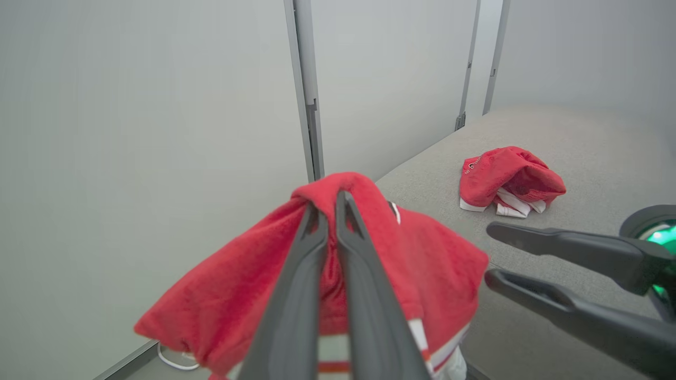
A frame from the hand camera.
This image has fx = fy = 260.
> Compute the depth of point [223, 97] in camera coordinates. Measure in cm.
54.6
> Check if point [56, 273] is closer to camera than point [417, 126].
Yes
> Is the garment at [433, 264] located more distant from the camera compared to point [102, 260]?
No
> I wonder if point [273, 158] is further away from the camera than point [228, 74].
Yes
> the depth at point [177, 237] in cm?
57.2
